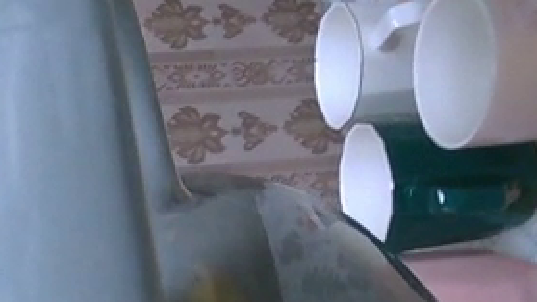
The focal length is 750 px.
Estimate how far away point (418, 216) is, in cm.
44.2
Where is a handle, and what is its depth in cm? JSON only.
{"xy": [401, 16], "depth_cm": 44.0}
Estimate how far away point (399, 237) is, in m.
0.452
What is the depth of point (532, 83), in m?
0.349
